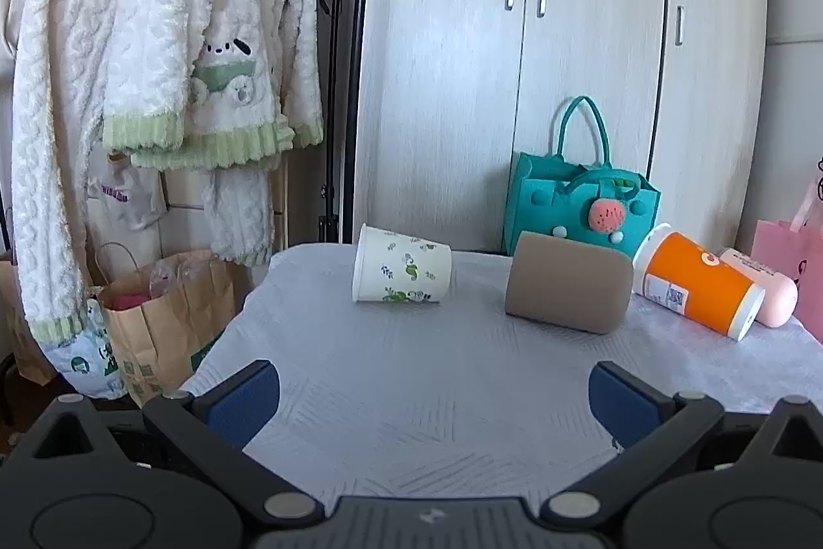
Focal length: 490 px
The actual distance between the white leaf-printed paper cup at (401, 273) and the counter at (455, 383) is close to 11.6 cm.
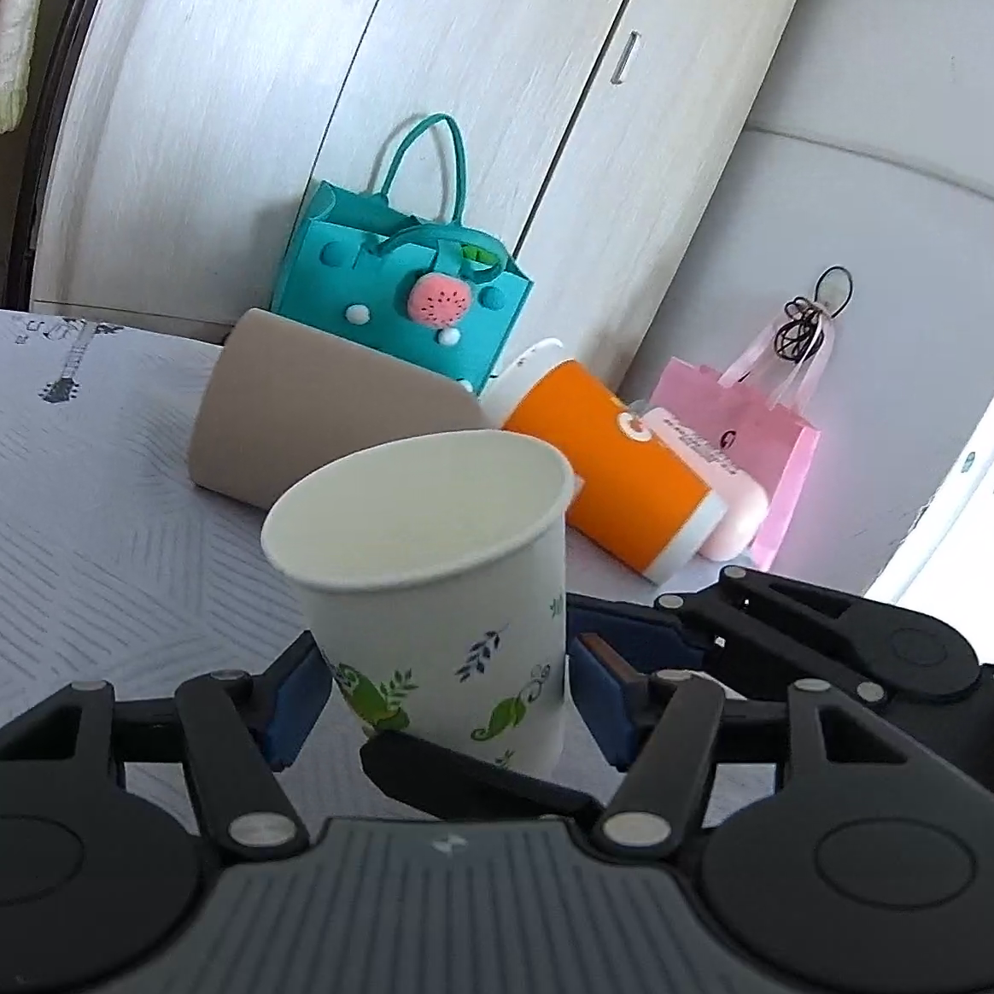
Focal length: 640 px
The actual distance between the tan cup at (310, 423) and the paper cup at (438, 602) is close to 13.3 cm.
